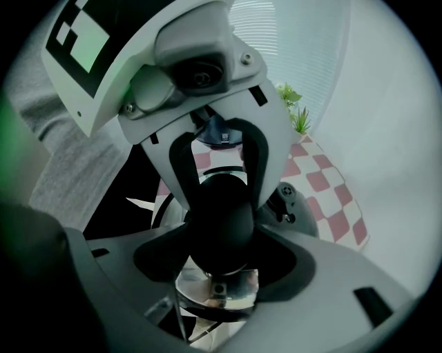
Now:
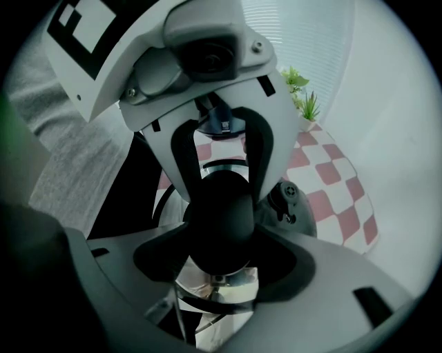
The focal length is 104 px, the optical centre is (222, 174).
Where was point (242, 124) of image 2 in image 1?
[239, 135]
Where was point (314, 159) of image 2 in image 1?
[305, 169]
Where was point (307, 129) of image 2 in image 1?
[299, 141]
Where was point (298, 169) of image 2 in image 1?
[290, 178]
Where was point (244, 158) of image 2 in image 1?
[241, 165]
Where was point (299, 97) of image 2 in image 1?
[292, 112]
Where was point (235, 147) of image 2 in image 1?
[232, 156]
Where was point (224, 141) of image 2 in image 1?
[223, 151]
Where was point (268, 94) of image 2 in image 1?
moved
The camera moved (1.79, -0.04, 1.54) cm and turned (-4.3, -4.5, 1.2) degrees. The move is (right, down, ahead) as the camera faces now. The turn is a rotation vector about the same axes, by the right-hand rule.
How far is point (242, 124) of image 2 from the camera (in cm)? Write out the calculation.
Same point in image 1: (239, 135)
Lens distortion: small
Corrected for the turn = (239, 135) rotated by (4.3, 4.5, -1.2) degrees = (247, 125)
Shift in x = 247 - 242 = 5 px, too small to triangulate
Estimated depth ≈ 26.1 cm
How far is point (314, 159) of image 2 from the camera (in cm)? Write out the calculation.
Same point in image 1: (305, 169)
Lens distortion: too large to triangulate
Estimated depth ≈ 23.2 cm
